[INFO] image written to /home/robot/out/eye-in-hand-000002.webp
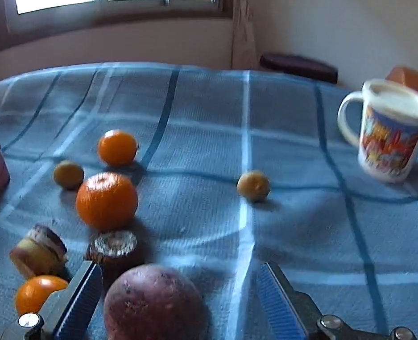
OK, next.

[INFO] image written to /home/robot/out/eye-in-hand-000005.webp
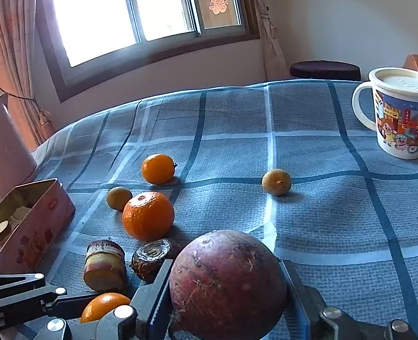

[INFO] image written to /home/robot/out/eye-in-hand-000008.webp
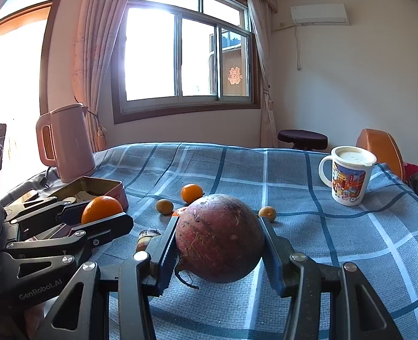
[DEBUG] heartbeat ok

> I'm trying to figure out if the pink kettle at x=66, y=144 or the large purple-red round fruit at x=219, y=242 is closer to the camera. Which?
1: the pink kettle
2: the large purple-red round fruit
2
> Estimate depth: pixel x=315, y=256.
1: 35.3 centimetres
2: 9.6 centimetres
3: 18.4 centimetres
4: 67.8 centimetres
3
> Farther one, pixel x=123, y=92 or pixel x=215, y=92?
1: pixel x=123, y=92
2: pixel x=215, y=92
2
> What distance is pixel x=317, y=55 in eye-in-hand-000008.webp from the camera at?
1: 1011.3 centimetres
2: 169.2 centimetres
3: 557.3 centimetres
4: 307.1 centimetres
2
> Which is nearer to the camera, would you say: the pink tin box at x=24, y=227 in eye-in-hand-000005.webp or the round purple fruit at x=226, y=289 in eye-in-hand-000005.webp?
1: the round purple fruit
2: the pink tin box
1
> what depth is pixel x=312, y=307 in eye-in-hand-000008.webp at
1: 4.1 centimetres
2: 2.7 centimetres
1
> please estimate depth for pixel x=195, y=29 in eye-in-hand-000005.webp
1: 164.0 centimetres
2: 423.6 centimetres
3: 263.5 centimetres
1
